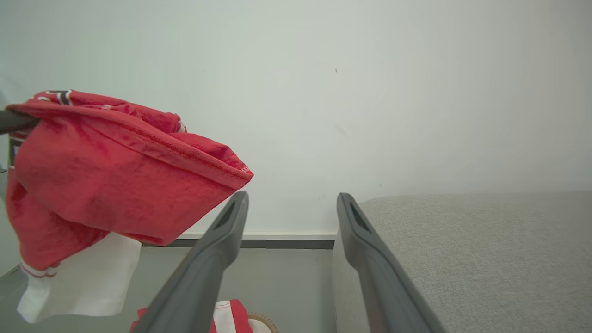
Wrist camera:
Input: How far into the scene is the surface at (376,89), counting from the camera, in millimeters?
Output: In camera coordinates, the surface at (376,89) has a depth of 611 millimeters.
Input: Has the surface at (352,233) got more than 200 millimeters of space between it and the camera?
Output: No
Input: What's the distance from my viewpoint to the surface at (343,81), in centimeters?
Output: The surface at (343,81) lies at roughly 61.0 centimeters from the camera.
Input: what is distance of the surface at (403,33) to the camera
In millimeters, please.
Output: From where the picture was taken, the surface at (403,33) is about 551 millimeters away.
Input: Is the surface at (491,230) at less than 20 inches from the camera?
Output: Yes
